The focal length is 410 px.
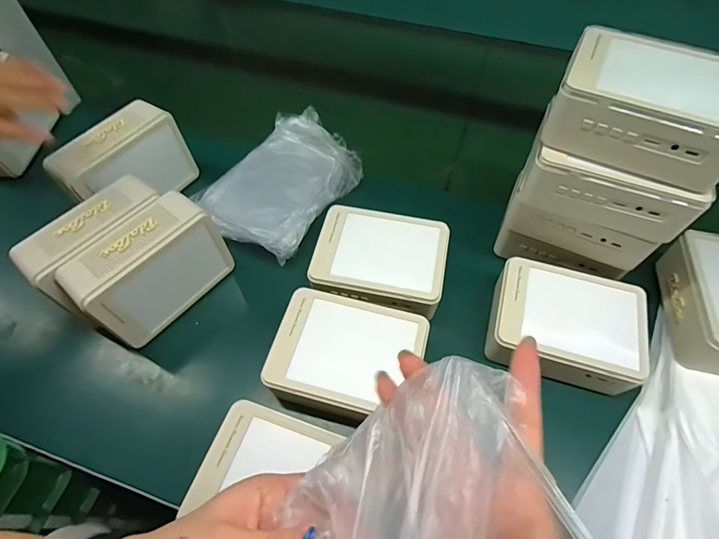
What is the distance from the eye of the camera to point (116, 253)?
1.251ft

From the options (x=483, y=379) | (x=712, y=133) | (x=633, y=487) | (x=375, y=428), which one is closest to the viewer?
(x=483, y=379)

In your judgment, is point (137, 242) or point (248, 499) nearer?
point (248, 499)

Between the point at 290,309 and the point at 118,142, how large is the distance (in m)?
0.273

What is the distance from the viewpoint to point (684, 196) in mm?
329

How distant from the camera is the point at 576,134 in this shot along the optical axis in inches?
13.06

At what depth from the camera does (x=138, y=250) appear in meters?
0.386

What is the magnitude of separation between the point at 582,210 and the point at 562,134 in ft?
0.252

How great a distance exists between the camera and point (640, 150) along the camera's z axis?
0.320m

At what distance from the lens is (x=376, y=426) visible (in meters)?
0.220

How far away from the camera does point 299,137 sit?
523 mm

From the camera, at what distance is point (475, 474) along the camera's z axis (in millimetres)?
173

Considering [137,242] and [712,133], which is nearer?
[712,133]

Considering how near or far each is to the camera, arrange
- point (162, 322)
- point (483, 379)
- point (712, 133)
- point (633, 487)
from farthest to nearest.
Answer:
point (162, 322)
point (633, 487)
point (712, 133)
point (483, 379)

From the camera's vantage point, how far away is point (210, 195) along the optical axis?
1.644ft

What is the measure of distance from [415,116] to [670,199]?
0.494 metres

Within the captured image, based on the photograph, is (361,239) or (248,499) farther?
(361,239)

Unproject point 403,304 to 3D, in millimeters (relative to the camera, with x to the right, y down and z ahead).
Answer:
(45, 36, 423)

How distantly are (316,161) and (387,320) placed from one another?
0.219m

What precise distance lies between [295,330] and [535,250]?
281mm

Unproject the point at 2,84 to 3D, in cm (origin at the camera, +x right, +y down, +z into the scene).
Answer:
(-29.7, -15.4, 34.6)

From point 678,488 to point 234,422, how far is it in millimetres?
385

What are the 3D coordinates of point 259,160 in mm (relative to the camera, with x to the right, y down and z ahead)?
(-121, -132, 499)
